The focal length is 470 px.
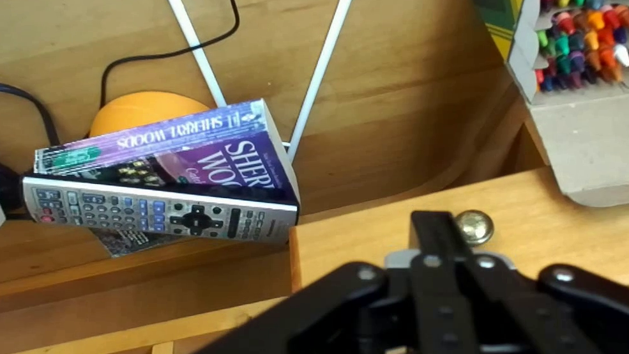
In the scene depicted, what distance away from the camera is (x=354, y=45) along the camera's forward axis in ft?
1.24

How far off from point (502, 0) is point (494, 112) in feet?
0.58

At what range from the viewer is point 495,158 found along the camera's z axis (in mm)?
498

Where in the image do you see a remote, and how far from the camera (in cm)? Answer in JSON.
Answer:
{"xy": [155, 209], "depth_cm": 35.1}

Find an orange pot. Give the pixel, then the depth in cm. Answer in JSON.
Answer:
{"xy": [147, 111], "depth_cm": 38.0}

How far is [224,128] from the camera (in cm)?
33.5

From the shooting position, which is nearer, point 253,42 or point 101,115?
point 253,42

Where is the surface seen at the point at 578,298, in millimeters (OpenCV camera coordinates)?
(63, 29, 107)

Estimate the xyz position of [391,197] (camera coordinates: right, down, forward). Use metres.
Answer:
(0.090, 0.024, 0.541)

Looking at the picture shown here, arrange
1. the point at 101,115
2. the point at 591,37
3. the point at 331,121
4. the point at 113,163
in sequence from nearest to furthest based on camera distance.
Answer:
the point at 591,37 < the point at 113,163 < the point at 101,115 < the point at 331,121

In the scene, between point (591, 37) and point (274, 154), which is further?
point (274, 154)

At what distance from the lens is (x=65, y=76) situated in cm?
37.3

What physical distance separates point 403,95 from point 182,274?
349 mm

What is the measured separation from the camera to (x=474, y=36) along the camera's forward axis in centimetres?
38.1

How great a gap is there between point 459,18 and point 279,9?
14.1 cm

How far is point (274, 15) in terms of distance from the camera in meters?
0.35

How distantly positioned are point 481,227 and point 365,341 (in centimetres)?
14.7

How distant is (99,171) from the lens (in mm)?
342

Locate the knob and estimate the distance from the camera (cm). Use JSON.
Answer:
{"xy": [474, 227], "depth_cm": 24.6}

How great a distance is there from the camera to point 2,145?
16.55 inches
